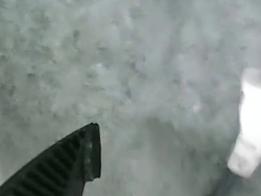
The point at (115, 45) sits 5.2 in from the camera.
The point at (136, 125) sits 5.8 in from the camera.
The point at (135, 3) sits 4.8 in from the camera.
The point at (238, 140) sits 5.4 in from the camera.
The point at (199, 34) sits 4.7 in from the camera.
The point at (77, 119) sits 6.1 in from the camera.
